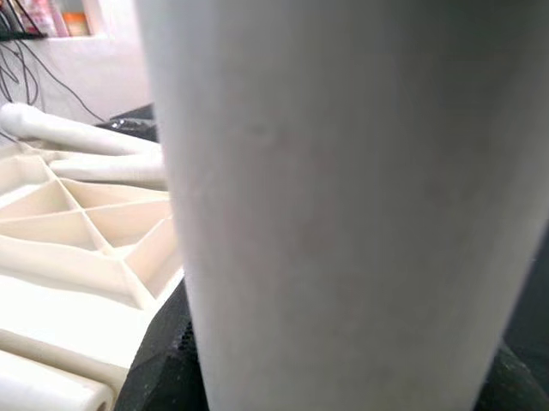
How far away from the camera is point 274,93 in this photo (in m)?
0.04

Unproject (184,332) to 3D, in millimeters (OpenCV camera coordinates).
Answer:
(-16, 24, 62)

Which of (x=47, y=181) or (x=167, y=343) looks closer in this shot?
(x=167, y=343)

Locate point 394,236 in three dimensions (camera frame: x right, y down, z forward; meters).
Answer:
(0.017, 0.005, 0.047)

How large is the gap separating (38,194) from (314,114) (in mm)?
333

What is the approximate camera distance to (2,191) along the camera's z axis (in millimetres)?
307

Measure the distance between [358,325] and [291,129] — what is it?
0.03m

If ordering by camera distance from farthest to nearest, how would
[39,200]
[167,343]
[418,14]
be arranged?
[39,200], [167,343], [418,14]

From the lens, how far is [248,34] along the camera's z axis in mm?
41

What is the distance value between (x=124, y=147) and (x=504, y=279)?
40.8 cm

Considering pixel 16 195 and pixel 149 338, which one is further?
pixel 16 195

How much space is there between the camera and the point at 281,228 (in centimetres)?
4.9

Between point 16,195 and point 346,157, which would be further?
point 16,195

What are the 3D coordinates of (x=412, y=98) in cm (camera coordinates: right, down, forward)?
(1.7, -1.2, 4.1)

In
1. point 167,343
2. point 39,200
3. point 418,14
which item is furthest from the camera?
point 39,200

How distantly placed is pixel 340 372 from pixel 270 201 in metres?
0.03

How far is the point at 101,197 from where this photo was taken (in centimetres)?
30.0

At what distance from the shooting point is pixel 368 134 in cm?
4.3

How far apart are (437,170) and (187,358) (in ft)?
0.17

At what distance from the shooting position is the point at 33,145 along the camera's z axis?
0.40 m

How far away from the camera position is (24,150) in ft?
1.26

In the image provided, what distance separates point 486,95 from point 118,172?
35.1 cm

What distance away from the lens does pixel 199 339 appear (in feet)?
0.21
